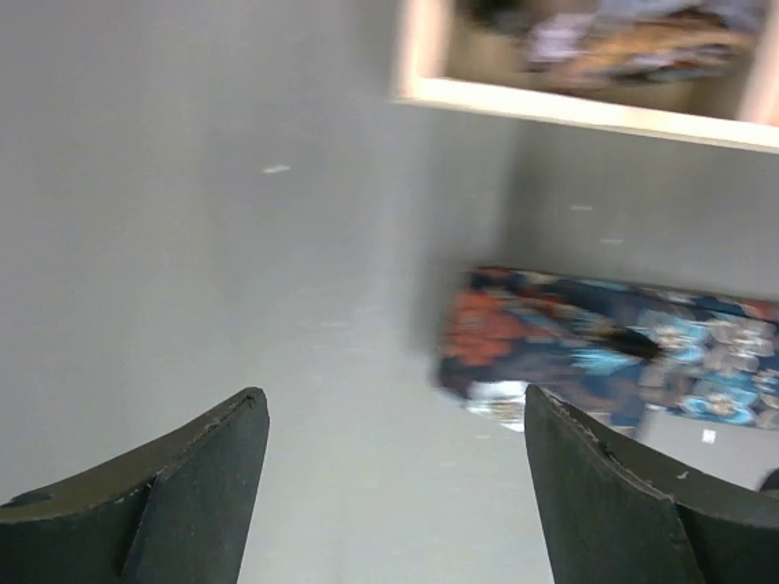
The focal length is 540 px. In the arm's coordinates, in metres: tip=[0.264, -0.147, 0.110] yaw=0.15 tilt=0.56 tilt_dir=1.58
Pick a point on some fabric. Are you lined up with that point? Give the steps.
Fabric: at (737, 362)
Where the gripper would land: (377, 305)
Offset right in the picture ≈ 0.167 m
Offset up in the picture ≈ -0.029 m
Picture right, in the arm's axes = (cos(yaw), sin(yaw)) = (cos(0.15), sin(0.15)) = (0.989, 0.149)
Picture up, in the arm's axes = (-sin(yaw), cos(yaw)) = (-0.149, 0.989)
Move = offset right × picture right + offset up × picture up = 0.167 × (0.989, 0.149) + (-0.029) × (-0.149, 0.989) = (0.169, -0.004) m
Goal = tip + move = (0.264, -0.147) + (0.169, -0.004) = (0.433, -0.151) m
Distance to move = √(0.169² + (-0.004)²) = 0.169 m
Lined up (within 0.02 m)? 0.169 ≥ 0.02, so no
